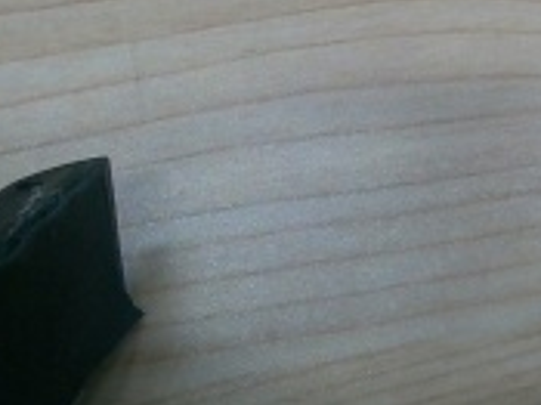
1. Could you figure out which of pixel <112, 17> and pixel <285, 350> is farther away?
Pixel <112, 17> is more distant.
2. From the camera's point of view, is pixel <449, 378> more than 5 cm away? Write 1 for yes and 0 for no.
1
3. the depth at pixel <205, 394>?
9.7 cm.
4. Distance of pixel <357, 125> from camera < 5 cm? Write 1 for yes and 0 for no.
0
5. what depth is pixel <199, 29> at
Maybe 12.1 cm.
